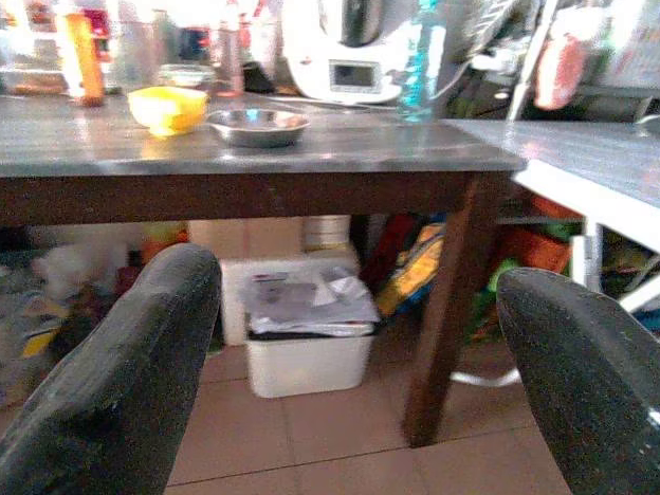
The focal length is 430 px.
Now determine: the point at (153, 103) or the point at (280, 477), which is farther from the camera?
the point at (280, 477)
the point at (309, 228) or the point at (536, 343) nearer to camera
the point at (536, 343)
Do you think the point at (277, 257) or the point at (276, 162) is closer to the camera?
the point at (276, 162)
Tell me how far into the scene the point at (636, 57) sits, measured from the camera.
98.3 cm
